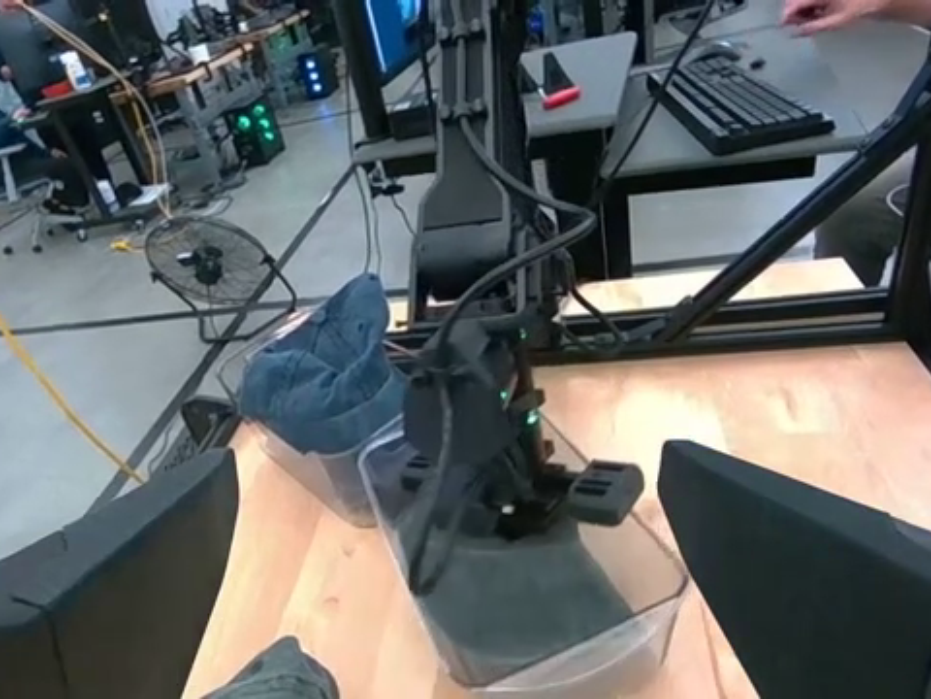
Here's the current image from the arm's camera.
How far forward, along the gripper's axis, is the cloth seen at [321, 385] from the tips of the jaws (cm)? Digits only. 40.7
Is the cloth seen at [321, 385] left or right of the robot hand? left
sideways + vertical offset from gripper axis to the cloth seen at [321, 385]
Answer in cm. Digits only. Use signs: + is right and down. -6.5, 15.4
